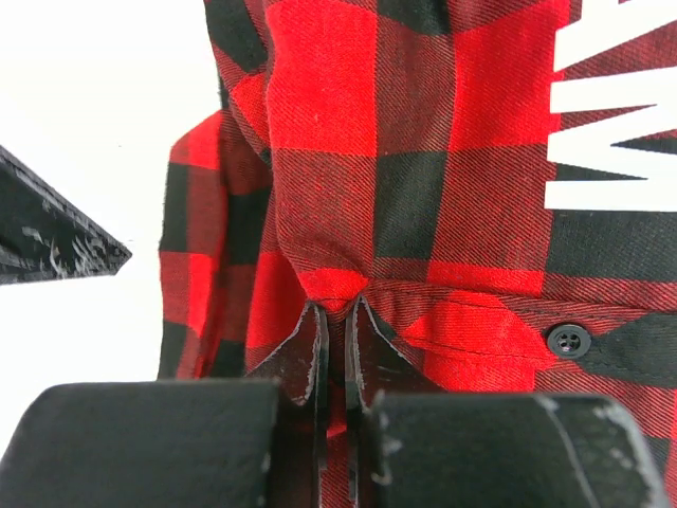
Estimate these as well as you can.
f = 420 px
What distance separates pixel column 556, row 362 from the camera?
0.126 m
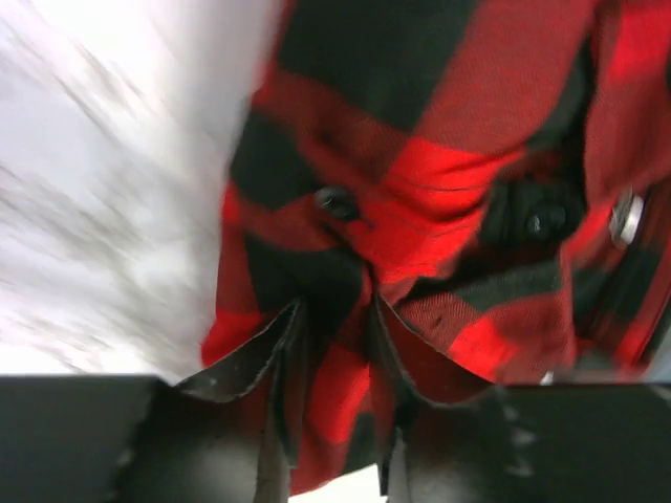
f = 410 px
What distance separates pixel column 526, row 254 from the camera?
0.161 m
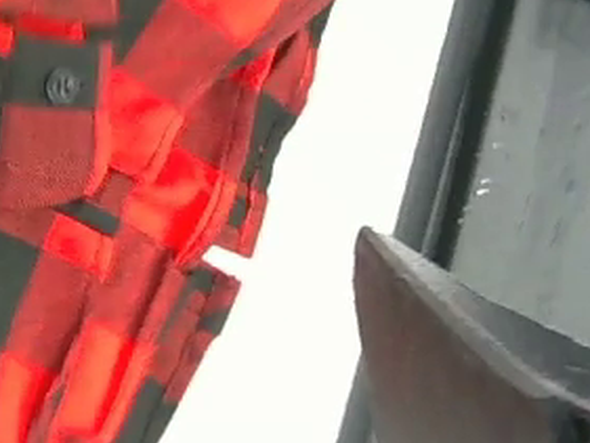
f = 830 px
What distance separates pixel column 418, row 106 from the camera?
0.413 m
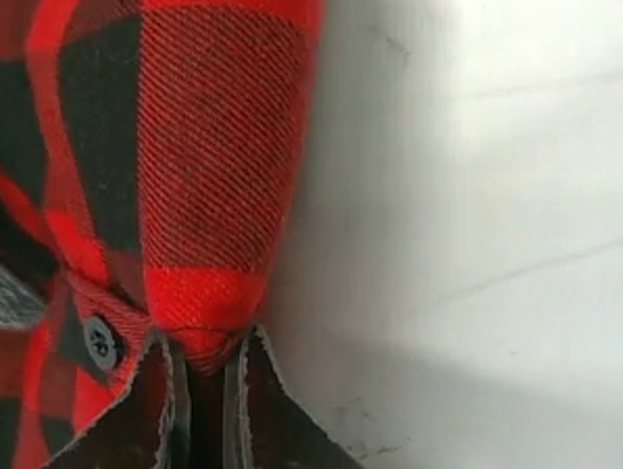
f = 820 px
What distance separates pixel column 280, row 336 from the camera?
0.207 m
